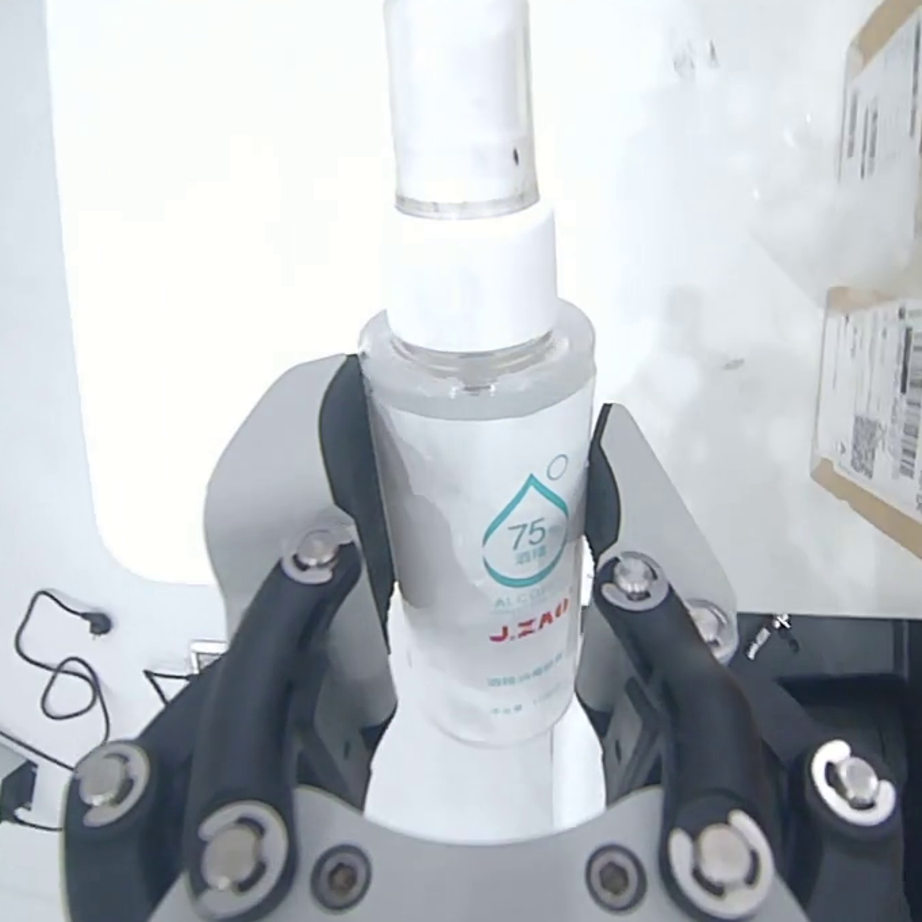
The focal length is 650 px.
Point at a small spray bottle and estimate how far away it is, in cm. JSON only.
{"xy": [477, 364], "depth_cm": 10.2}
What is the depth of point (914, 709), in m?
0.70
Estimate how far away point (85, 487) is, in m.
1.15
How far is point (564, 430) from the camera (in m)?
0.11
